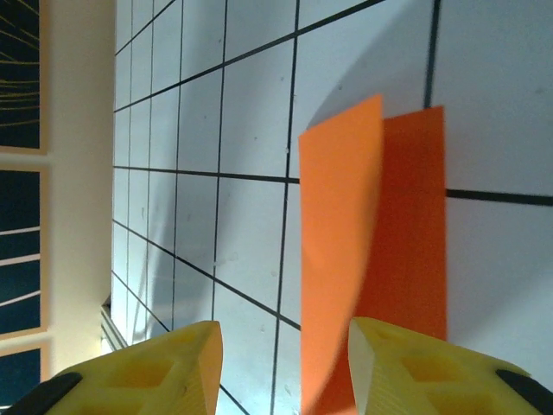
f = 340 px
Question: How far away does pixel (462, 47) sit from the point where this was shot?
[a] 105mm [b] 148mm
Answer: b

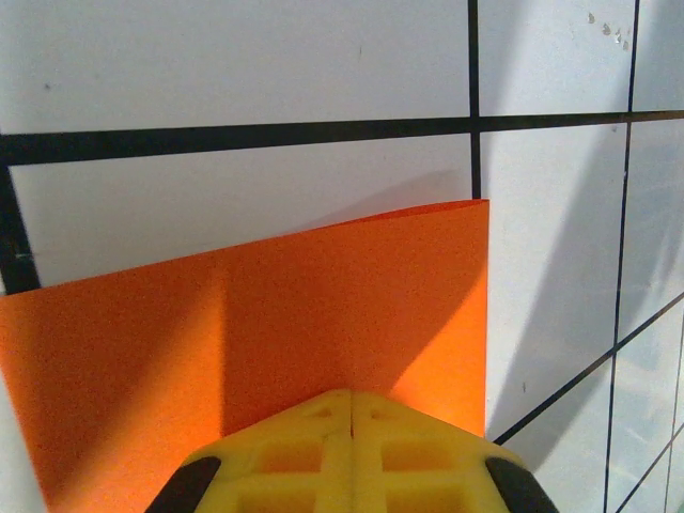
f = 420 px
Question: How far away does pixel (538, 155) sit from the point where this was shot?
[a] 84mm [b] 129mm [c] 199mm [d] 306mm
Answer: b

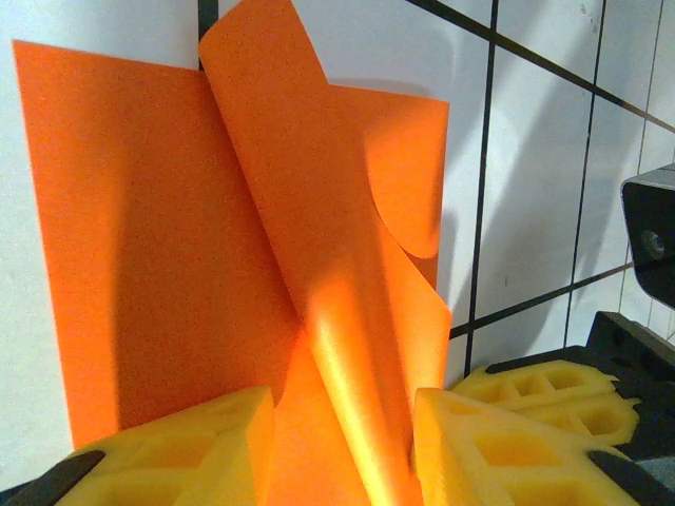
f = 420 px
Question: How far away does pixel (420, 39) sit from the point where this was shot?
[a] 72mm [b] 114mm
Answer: b

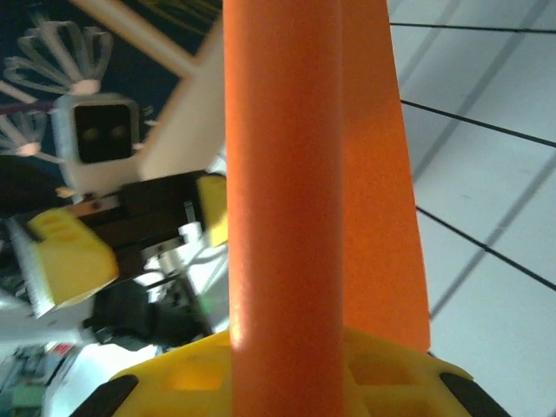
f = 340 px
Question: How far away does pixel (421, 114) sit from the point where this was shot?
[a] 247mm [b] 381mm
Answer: b

